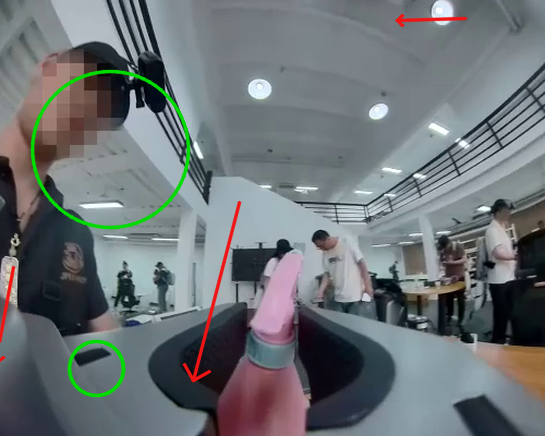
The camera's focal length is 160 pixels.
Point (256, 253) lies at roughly 3.24 meters from the camera.
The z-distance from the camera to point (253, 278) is 3.07 meters.
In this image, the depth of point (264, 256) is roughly 3.22 meters.
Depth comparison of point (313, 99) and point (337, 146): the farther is point (337, 146).
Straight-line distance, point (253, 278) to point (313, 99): 4.28 meters.
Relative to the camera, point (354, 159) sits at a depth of 5.13 meters.
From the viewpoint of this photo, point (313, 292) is 3.18 meters away.
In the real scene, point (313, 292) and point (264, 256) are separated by 1.28 meters, point to point.
